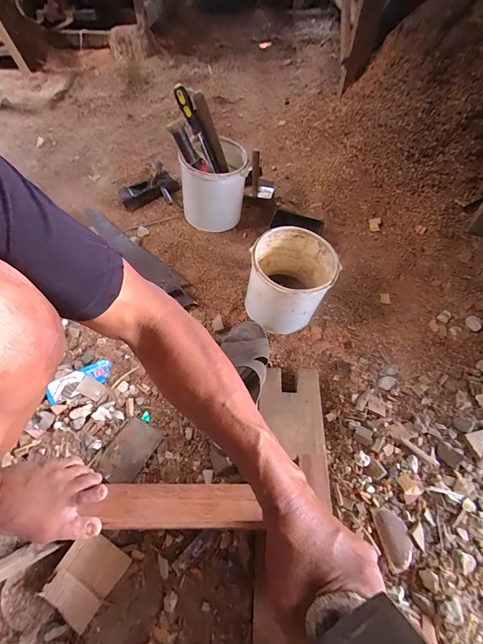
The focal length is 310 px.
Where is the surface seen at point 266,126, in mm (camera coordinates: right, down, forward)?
(105, -816, 1303)

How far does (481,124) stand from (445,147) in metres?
0.119

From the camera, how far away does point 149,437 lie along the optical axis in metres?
0.628

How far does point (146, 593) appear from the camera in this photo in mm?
503

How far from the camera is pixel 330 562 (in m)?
0.245

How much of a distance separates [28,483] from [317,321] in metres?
0.652

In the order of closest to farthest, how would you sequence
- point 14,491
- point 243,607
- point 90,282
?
point 90,282 < point 14,491 < point 243,607

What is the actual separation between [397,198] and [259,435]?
0.933 meters

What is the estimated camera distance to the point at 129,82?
151.9 cm

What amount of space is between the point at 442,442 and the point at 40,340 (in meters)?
0.730

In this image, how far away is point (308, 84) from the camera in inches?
59.54

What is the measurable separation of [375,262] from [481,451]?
0.509 meters

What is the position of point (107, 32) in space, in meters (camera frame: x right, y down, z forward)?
(-0.674, -1.457, 1.572)

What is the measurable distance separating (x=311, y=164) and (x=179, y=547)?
113.5 cm

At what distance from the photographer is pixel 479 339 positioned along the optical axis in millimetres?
765

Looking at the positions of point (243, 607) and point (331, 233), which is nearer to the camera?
point (243, 607)

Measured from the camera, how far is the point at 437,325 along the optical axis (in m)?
0.785

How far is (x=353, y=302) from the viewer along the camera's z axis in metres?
0.825

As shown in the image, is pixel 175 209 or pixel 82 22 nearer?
pixel 175 209

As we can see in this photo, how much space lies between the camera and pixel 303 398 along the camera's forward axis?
655mm

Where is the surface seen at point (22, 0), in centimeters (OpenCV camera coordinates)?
(-111.4, -163.7, 159.1)

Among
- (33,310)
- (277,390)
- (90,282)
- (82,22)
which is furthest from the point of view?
(82,22)
